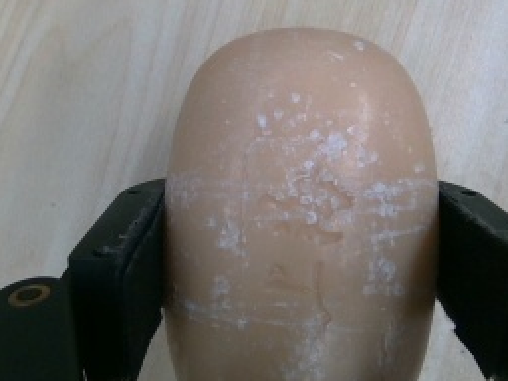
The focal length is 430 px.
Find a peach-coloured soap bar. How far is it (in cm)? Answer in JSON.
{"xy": [300, 203], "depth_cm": 7.3}
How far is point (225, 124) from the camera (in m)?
0.077
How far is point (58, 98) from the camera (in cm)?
14.0
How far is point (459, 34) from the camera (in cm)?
13.8
